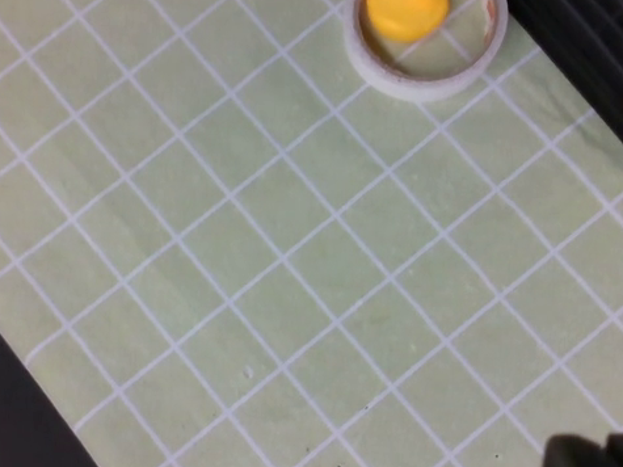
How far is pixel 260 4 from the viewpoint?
0.49 meters

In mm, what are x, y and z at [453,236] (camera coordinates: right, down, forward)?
(81, 2, 457)

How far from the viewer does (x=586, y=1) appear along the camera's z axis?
1.485 feet

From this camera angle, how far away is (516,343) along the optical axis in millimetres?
444

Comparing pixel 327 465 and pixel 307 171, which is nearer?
pixel 327 465

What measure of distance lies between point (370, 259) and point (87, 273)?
0.531ft

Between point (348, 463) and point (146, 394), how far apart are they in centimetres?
11.8

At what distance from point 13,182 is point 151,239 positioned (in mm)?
87

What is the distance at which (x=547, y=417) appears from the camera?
435 millimetres

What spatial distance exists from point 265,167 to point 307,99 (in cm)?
4.8

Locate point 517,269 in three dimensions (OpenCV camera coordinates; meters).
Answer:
(0.116, 0.021, 0.453)

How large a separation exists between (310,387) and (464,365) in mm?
87

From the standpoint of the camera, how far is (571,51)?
46.6 cm

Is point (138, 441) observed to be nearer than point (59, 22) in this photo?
Yes

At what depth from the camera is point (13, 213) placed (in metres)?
0.46

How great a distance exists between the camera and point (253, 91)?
47.5 cm

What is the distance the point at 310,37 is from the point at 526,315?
0.674 feet

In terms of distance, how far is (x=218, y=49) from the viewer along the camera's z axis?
18.92 inches

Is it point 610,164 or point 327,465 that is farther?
point 610,164

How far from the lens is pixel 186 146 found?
0.47 meters

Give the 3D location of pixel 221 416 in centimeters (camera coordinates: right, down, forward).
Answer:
(-5.0, 10.1, 43.3)
